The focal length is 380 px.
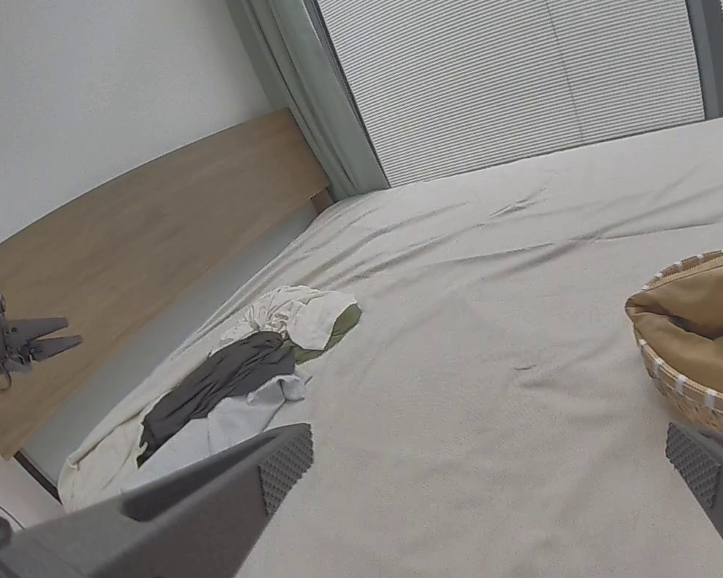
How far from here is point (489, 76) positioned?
122.8cm

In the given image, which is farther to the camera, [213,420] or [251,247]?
[251,247]

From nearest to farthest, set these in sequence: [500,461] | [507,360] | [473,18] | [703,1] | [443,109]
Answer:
[500,461], [507,360], [703,1], [473,18], [443,109]

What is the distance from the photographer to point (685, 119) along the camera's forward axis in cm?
92.2

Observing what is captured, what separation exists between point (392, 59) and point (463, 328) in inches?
49.33

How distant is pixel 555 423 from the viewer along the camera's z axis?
0.38m

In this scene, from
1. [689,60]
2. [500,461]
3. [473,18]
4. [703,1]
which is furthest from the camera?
[473,18]

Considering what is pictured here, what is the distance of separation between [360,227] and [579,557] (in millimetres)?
1127

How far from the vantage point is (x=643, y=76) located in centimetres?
93.4

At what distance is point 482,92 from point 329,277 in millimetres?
905

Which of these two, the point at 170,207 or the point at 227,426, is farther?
the point at 170,207

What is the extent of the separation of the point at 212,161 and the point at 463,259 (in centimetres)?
98.9

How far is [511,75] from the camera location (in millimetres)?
1182

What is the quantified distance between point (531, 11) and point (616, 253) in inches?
40.74

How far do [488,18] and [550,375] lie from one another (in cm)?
128.6

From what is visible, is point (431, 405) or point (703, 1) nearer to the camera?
point (431, 405)

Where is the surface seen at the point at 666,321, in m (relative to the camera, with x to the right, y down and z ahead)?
(0.273, 0.039, 0.278)

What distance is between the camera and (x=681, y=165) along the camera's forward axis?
653 mm

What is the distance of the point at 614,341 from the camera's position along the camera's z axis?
0.41 meters

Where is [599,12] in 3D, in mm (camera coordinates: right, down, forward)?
(741, -929, 901)

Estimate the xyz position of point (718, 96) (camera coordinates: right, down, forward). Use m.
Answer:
(1.080, -0.596, 0.748)

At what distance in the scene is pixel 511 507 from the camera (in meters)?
0.34

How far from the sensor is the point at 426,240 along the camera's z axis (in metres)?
0.95
